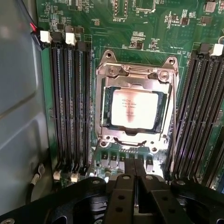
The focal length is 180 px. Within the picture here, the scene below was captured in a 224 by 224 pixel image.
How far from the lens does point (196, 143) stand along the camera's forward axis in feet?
0.616

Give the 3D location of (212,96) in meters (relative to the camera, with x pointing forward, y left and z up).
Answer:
(0.169, -0.095, 0.015)

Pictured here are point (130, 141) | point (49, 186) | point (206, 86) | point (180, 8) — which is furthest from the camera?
point (49, 186)

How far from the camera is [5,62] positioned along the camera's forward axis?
0.129 meters

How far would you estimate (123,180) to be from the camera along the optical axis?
0.107 m

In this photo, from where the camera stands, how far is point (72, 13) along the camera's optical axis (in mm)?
155

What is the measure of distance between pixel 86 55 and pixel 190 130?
125mm

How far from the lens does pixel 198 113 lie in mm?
177

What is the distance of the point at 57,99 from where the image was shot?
0.184m

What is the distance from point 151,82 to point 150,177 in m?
0.086

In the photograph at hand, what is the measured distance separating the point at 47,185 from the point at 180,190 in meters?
0.181

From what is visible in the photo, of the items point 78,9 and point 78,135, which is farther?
point 78,135

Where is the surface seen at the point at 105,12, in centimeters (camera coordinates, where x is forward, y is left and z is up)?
(15.2, 0.5, 8.2)

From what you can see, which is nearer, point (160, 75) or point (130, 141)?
point (160, 75)

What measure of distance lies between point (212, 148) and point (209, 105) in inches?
2.04

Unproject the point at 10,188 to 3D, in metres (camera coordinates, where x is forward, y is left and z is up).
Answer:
(0.154, 0.084, -0.064)

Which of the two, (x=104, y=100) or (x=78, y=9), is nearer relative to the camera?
(x=78, y=9)

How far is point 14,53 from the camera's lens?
5.43 inches

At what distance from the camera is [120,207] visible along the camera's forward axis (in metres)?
0.077

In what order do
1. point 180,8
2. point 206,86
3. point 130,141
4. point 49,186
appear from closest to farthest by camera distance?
point 180,8, point 206,86, point 130,141, point 49,186

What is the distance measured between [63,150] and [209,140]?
162 mm

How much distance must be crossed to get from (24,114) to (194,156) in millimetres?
176

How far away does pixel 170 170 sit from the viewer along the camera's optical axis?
206mm
